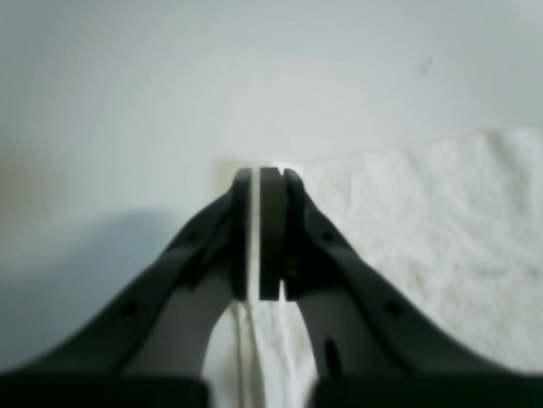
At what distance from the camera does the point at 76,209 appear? It's 18.6 centimeters away.
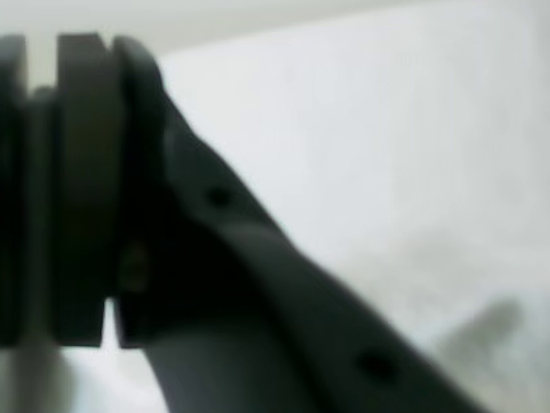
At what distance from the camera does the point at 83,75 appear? It's 9.4 centimeters away.
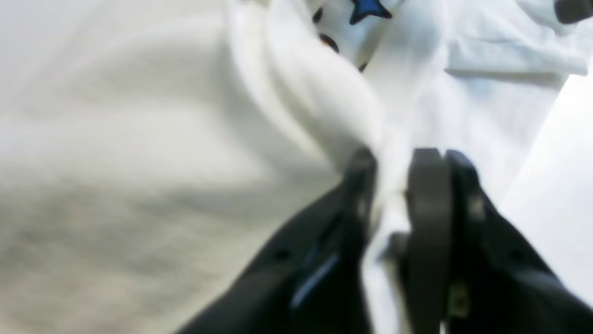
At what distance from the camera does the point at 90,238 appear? It's 17.1 centimeters away.
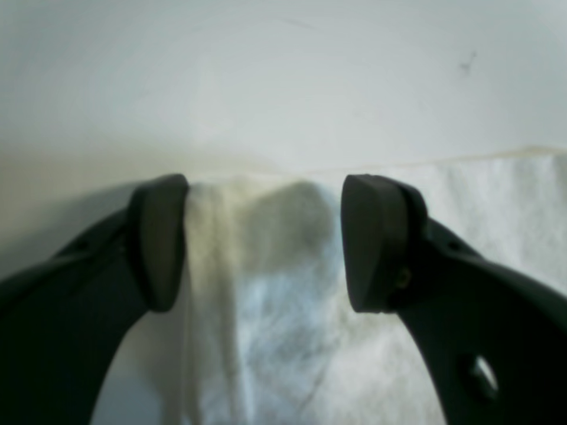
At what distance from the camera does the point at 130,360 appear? It's 10.8 centimeters away.
